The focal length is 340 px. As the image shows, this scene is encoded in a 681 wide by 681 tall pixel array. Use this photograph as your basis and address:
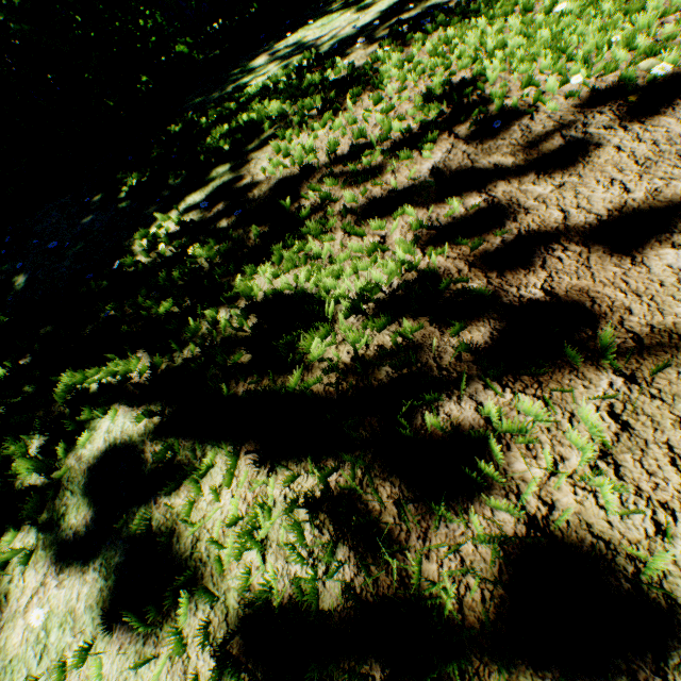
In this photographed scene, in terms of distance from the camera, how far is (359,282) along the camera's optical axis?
188 cm

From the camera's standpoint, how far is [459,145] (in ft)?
7.89

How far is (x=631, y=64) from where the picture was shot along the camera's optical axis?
214cm

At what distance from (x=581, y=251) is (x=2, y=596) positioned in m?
3.15

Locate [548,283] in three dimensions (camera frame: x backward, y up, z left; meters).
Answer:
(-1.60, 0.27, -0.98)

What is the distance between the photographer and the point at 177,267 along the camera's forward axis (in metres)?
2.64

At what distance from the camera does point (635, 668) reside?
2.92ft

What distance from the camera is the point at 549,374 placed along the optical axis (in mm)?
1369

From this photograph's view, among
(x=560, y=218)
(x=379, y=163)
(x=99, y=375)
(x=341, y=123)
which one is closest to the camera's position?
(x=560, y=218)

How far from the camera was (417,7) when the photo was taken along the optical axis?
4.04 metres

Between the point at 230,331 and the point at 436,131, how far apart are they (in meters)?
2.09

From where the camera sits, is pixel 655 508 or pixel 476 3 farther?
pixel 476 3

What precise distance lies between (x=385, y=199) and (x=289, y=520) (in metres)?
2.03

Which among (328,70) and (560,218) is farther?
(328,70)

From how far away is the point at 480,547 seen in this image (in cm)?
112

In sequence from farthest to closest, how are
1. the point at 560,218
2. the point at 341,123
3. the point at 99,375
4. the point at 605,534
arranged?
the point at 341,123 > the point at 99,375 > the point at 560,218 > the point at 605,534

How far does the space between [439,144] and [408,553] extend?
2.58 metres

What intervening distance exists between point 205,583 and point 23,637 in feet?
2.83

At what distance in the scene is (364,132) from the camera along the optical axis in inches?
112

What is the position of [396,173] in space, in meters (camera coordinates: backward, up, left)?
(-2.46, 1.21, -0.40)

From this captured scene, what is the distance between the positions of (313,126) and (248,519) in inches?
128

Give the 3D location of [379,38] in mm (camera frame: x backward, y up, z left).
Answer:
(-3918, 3471, -447)

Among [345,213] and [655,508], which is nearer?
[655,508]
